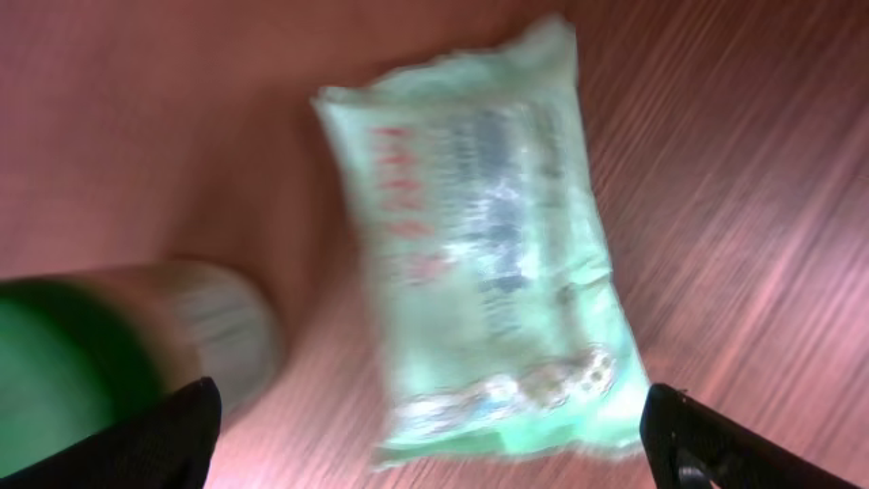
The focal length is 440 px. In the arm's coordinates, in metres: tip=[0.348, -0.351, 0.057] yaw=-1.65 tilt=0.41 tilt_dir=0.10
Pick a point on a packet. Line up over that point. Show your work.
Packet: at (518, 382)
Going straight down, the gripper lands at: (443, 339)
Error right in the image ≈ 0.026 m
Error up in the image ≈ -0.015 m
Image right, in the arm's axes = (cos(yaw), sin(yaw)) = (cos(-1.65), sin(-1.65)) = (-0.079, -0.997)
Image up, in the arm's axes = (-sin(yaw), cos(yaw)) = (0.997, -0.079)
Move = error right × image right + error up × image up = 0.026 × (-0.079, -0.997) + (-0.015) × (0.997, -0.079) = (-0.017, -0.025) m
Target = tip + move = (0.348, -0.351) + (-0.017, -0.025) = (0.331, -0.376) m
Length of the move = √((-0.017)² + (-0.025)²) = 0.030 m
Lined up before moving (within 0.02 m)? 0.030 ≥ 0.02, so no
